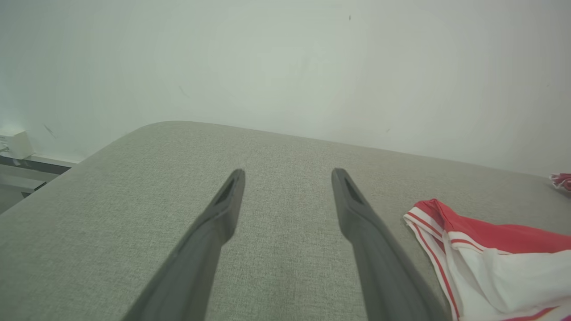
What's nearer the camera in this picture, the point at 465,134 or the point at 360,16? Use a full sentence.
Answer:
When the point at 465,134 and the point at 360,16 are compared by distance to the camera, the closer is the point at 360,16.
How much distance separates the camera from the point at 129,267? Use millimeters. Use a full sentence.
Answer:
The camera sees the point at 129,267 at a depth of 181 mm.
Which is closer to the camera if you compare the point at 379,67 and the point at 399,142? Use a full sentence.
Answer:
Weighing the point at 379,67 against the point at 399,142 for camera distance, the nearer is the point at 379,67.
